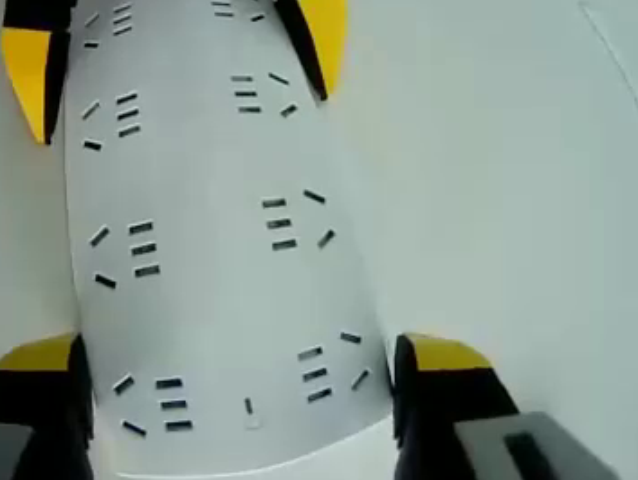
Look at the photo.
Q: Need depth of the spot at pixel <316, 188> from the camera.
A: approx. 124 millimetres
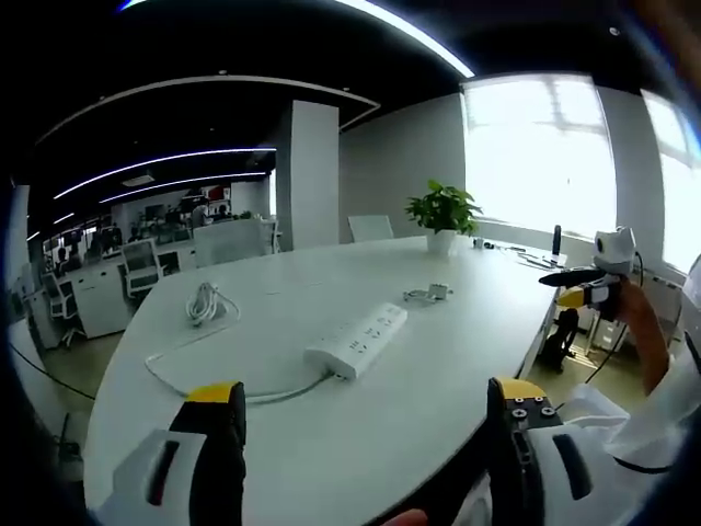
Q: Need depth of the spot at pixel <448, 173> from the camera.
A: approx. 2348 millimetres
